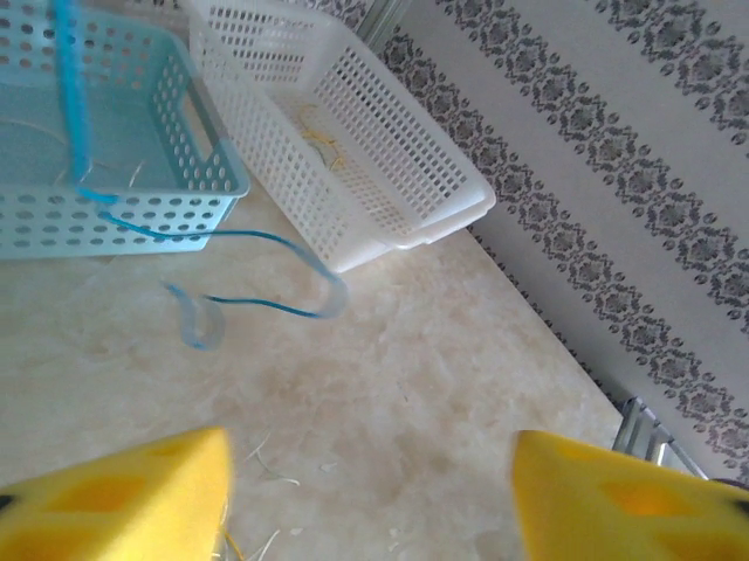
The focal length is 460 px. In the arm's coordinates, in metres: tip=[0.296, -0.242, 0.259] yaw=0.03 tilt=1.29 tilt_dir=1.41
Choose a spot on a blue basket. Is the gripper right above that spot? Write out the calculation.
Blue basket: pixel (162, 151)
Where the gripper would land: below the picture
Gap right in the picture ≈ -0.094 m
Gap up in the picture ≈ 0.362 m
Picture right, in the arm's axes = (cos(yaw), sin(yaw)) = (cos(0.03), sin(0.03)) = (1.000, 0.030)
Picture up, in the arm's axes = (-sin(yaw), cos(yaw)) = (-0.030, 1.000)
Move = gap right × picture right + gap up × picture up = -0.094 × (1.000, 0.030) + 0.362 × (-0.030, 1.000) = (-0.105, 0.359) m
Target = tip + move = (0.296, -0.242) + (-0.105, 0.359) = (0.191, 0.117) m
Length of the move = √((-0.105)² + 0.359²) = 0.374 m
Lined up (within 0.02 m)? 0.374 ≥ 0.02, so no
